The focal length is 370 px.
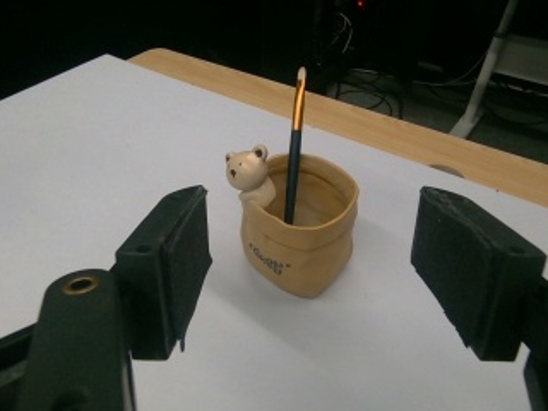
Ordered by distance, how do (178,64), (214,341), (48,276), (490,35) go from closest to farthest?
(214,341) < (48,276) < (178,64) < (490,35)

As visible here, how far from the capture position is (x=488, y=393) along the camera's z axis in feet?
0.717

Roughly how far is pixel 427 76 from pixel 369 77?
11.37 inches

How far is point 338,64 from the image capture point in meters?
1.798

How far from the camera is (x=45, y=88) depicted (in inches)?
21.05

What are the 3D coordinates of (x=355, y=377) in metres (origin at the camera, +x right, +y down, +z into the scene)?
(0.051, 0.108, 0.230)

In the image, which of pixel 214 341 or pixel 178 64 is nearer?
pixel 214 341

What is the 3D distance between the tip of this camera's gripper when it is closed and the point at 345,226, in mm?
124

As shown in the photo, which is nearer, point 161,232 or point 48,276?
point 161,232

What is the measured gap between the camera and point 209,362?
243 mm

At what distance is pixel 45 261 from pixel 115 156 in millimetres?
141

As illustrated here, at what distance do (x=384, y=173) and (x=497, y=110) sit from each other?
1.672 meters

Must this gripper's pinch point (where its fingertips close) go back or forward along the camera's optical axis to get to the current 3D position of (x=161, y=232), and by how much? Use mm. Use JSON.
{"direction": "back", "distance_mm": 32}

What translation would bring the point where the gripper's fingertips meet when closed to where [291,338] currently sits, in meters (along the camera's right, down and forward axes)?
(0.001, 0.082, 0.139)

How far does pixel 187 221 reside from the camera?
87mm

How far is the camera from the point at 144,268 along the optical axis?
7.2 cm

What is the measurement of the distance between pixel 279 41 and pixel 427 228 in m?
1.561

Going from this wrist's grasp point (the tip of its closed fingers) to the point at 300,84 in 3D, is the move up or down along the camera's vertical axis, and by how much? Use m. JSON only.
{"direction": "up", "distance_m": 0.093}

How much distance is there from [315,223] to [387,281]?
7.1cm

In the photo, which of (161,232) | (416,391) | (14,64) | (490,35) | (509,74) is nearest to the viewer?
(161,232)

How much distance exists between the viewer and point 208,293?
0.920 ft

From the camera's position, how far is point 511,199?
0.330 metres

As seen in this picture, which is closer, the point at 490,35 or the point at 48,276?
the point at 48,276

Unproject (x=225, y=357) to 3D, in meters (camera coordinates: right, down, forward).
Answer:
(-0.032, 0.100, 0.245)

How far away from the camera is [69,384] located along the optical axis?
4.9cm

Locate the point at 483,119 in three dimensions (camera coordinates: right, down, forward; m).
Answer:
(0.945, -0.389, 1.647)

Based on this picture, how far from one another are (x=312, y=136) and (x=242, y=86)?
18.8 centimetres
